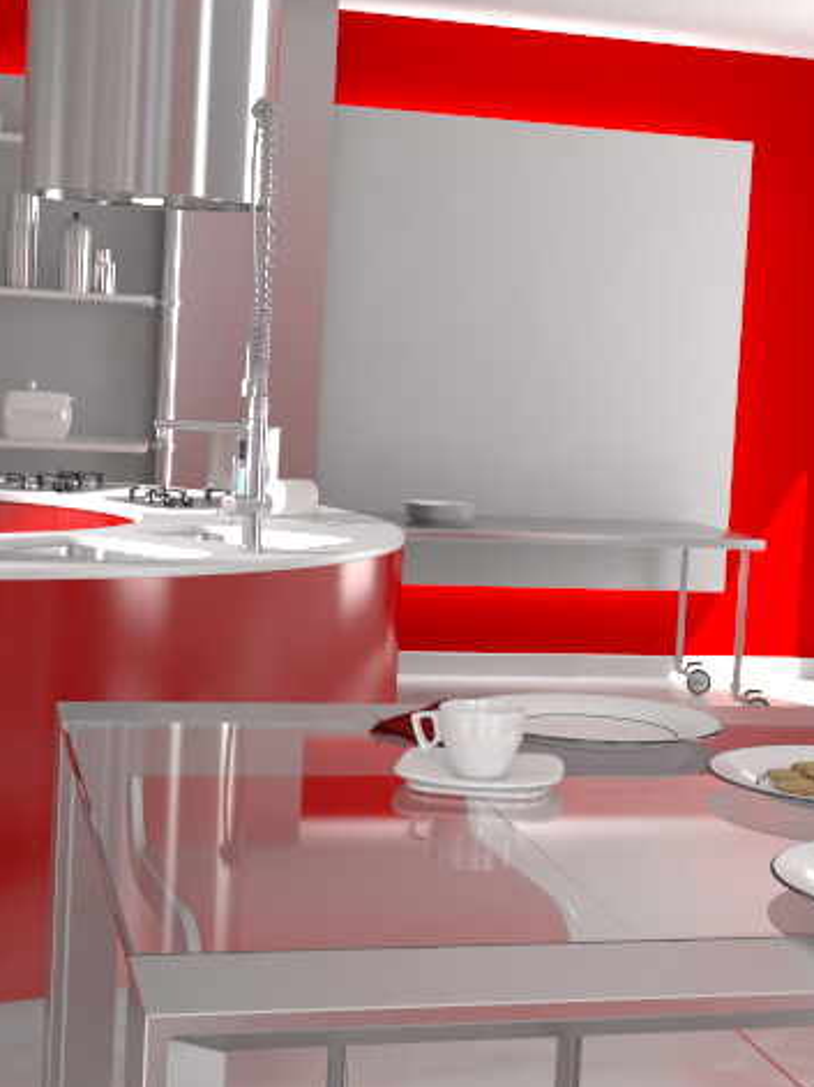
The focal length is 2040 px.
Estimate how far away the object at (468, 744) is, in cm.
145.3
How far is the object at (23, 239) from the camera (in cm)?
699.3
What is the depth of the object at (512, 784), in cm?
145.7
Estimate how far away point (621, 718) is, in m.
1.67
